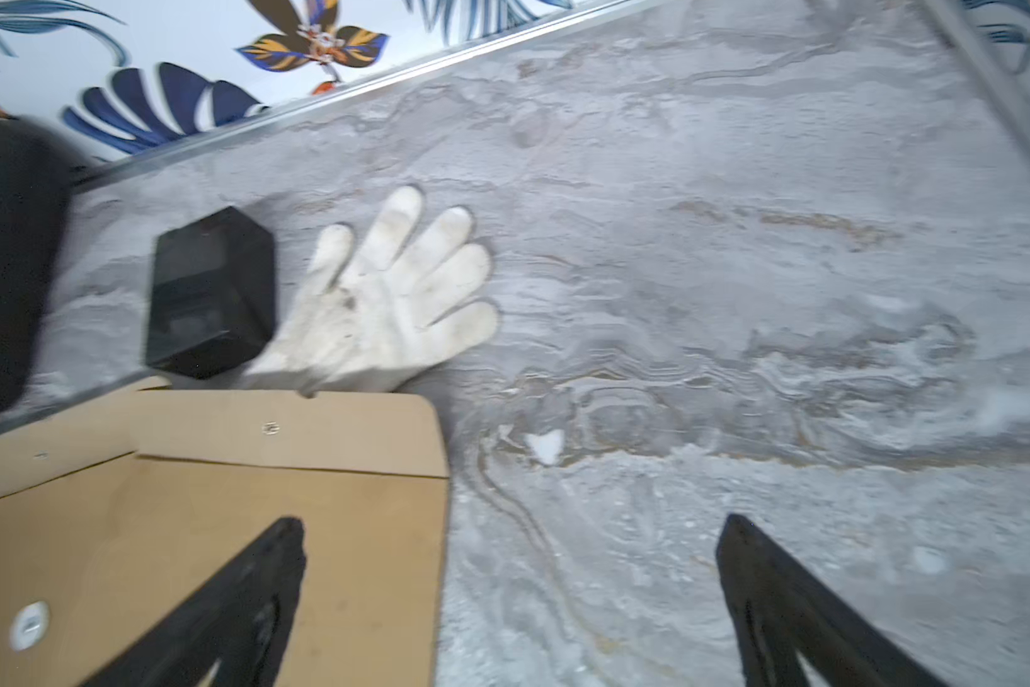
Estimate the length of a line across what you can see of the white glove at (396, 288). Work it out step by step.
Physical size ≈ 19.2 cm
Opposite edges: (249, 367), (480, 244)
Apparent size = √((480 - 249)² + (367 - 244)²) = 262 px
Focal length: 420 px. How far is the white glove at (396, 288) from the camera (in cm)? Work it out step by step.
Distance from the camera = focal length · physical size / apparent size = 420 · 19.2 / 262 = 30.8 cm
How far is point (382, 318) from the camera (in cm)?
30.1
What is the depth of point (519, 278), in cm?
29.0
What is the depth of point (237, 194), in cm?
39.4
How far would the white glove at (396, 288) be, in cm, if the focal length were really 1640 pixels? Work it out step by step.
Distance from the camera = focal length · physical size / apparent size = 1640 · 19.2 / 262 = 120.2 cm
